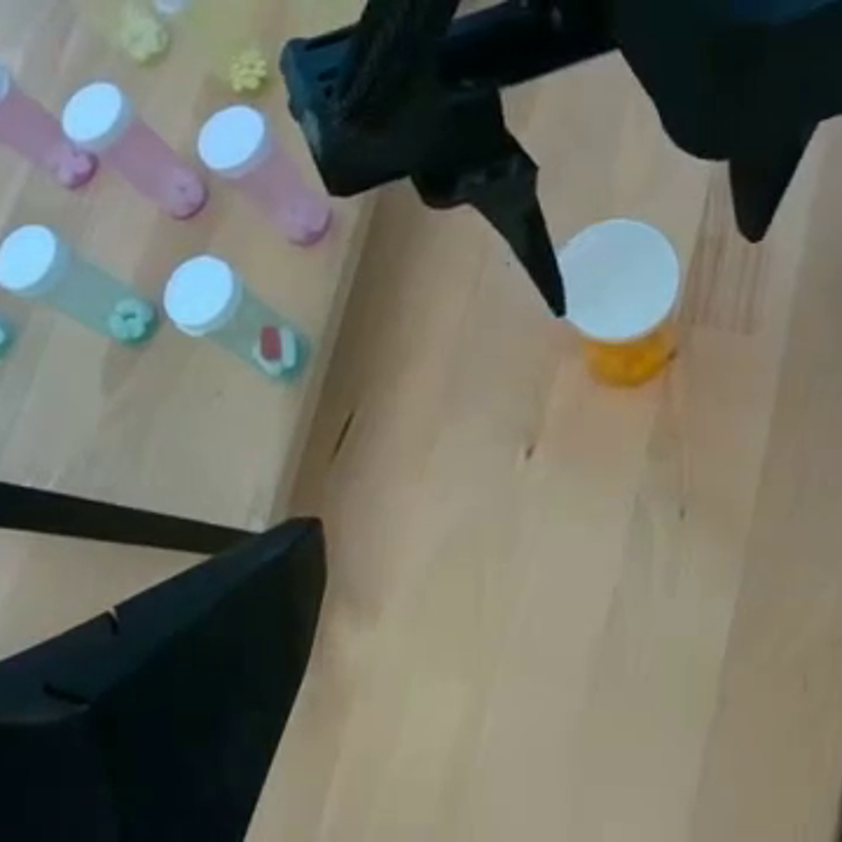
1. If this photo were turned upside down, which would then appear higher in it: the pink bottle at (106,129) or the white cap at (620,267)?
The white cap.
2. From the camera's view, can you rule out the pink bottle at (106,129) being to the right of the white cap at (620,267)?
Yes.
3. If the wrist camera were aimed at the pink bottle at (106,129), which way should it pan to aim at the white cap at (620,267), left or right?
Right.
